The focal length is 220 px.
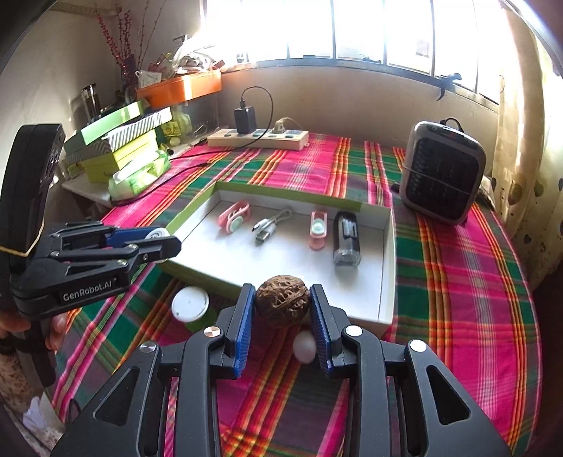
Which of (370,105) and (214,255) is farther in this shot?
(370,105)

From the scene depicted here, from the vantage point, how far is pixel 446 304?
0.553ft

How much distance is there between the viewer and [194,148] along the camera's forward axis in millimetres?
535

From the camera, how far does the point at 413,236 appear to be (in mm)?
242

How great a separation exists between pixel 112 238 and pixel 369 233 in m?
0.273

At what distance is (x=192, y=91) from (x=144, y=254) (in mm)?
555

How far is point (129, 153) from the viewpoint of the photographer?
40.8cm

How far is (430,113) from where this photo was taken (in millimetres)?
405

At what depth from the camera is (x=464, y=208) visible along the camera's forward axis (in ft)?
0.694

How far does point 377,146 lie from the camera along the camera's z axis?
0.469 meters

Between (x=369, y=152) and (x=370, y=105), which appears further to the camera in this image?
(x=370, y=105)

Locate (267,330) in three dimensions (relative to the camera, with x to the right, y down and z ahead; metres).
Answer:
(-0.011, 0.082, 0.175)

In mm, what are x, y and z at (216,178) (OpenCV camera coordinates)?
(-118, -107, 378)

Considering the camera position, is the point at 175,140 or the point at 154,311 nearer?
the point at 154,311

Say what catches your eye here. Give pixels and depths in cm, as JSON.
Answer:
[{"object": "brown walnut", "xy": [282, 301], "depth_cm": 10.5}, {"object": "power strip", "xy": [284, 140], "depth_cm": 44.2}, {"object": "white egg-shaped ball", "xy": [303, 346], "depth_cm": 14.3}, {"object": "white-lidded green jar", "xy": [190, 306], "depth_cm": 16.1}, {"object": "grey heater", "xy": [442, 172], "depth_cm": 21.4}]

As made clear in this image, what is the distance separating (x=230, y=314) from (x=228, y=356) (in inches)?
0.94

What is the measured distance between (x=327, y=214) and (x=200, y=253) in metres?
0.154

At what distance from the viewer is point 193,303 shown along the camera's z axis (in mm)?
162
